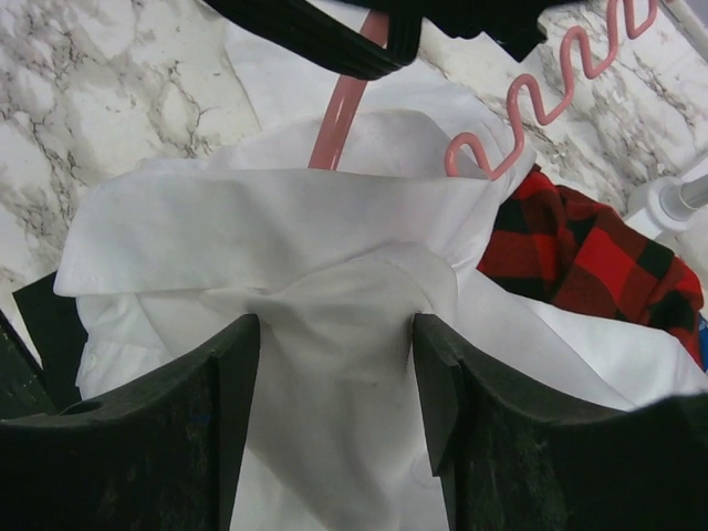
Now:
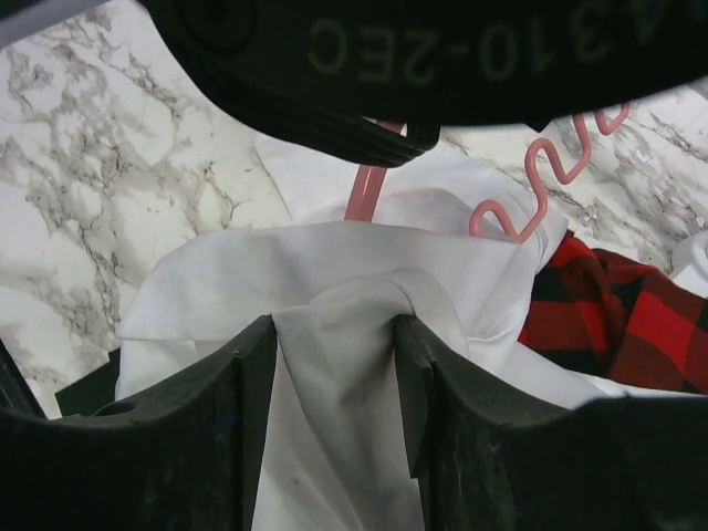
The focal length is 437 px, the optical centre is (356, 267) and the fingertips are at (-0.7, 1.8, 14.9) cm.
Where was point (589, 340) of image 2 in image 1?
[539, 269]
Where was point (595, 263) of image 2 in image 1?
[556, 199]
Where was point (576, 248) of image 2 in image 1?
[541, 183]
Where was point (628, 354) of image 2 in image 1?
[572, 283]
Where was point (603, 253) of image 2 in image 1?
[565, 190]
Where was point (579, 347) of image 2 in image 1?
[529, 275]
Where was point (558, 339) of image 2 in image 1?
[511, 266]
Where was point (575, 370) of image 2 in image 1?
[523, 295]
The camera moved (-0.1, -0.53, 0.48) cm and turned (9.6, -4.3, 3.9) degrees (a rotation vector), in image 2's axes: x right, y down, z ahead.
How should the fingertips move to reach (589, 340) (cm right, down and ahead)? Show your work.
In image 1: (539, 269)
Lens distortion: small
Without the rotation = (539, 269) rotated by (-9.6, 4.3, -3.9) degrees = (584, 330)
Disparity in y = 330 − 340 = -10 px
Pixels from centre = 330 − 267 = 63 px
Depth = (focal length × move down − pixels from centre × move ahead) / disparity = (437 × (-0.53) − 63 × 0.48) / (-10) = (-231.61 − 30.24) / (-10) = -261.85 / (-10) = 26.2 cm
Right of the camera = (x − centre x) × depth / focal length = (589 − 356) × 26.2 / 437 = 14.0 cm
Down from the camera = (y − centre y) × depth / focal length = (340 − 267) × 26.2 / 437 = 4.4 cm
Offset = (right, down, depth) − fingertips = (14.0, 4.4, 26.2) − (-0.7, 1.8, 14.9) = (14.7, 2.6, 11.3) cm
Between the fingers? no
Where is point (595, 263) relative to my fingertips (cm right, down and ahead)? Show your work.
In image 1: (556, 199)
Lens distortion: small
Without the rotation = (556, 199) rotated by (-9.6, 4.3, -3.9) degrees = (591, 257)
Disparity in y = 257 − 263 = -6 px, too small to triangulate
Estimated depth ≈ 28.3 cm
Right of the camera ≈ 15.7 cm
Down from the camera ≈ -0.2 cm
Offset = (right, down, depth) − fingertips = (15.7, -0.2, 28.3) − (-0.7, 1.8, 14.9) = (16.4, -2.0, 13.4) cm
Between the fingers? no
